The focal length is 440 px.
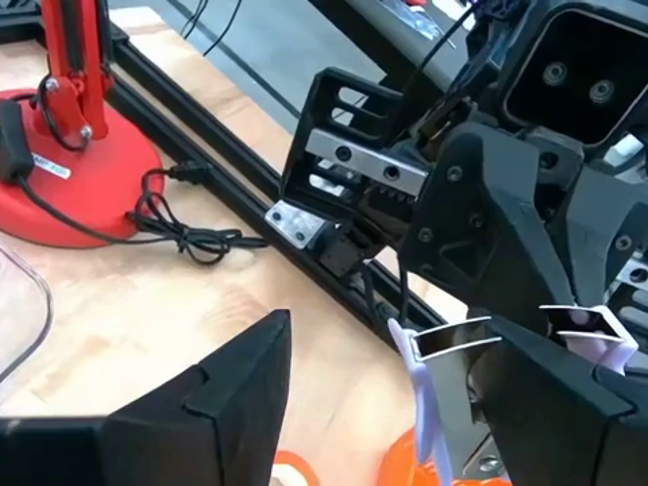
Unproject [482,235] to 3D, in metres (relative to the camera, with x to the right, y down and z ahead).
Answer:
(0.050, -0.002, 0.135)

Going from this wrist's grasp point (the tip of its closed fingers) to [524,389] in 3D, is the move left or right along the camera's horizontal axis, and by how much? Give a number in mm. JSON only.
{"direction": "right", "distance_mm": 23}

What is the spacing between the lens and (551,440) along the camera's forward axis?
7.0 centimetres

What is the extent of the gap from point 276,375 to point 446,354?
1.48 inches

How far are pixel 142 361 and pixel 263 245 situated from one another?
0.512 feet

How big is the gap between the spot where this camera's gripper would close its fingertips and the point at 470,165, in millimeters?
63

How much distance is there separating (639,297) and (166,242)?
32.8cm

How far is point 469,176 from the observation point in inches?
5.44

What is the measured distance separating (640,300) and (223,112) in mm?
433

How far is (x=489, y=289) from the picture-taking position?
5.04 inches

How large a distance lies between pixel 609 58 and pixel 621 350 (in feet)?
0.340

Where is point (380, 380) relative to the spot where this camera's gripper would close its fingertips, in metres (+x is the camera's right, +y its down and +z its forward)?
(0.040, 0.110, 0.304)

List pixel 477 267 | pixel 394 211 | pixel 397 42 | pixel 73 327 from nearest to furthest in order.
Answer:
pixel 477 267, pixel 394 211, pixel 73 327, pixel 397 42

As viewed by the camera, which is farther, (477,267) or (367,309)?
(367,309)

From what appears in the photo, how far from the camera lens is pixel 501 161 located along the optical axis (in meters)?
0.134

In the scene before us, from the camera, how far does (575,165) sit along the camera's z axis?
149mm

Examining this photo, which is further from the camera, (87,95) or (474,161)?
(87,95)

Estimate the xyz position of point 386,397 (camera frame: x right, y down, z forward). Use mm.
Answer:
(59, 144, 405)

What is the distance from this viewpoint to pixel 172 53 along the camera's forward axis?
505 millimetres

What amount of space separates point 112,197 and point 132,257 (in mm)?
48

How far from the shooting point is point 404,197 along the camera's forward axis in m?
0.172

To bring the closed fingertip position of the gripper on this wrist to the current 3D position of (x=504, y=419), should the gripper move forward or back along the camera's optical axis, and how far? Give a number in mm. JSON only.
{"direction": "back", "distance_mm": 24}

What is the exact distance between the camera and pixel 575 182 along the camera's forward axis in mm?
144

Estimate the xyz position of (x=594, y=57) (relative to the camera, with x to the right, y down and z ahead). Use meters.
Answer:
(0.092, -0.063, 0.146)

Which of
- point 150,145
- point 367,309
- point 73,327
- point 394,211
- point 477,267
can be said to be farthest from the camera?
point 367,309

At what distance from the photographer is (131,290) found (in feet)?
1.083
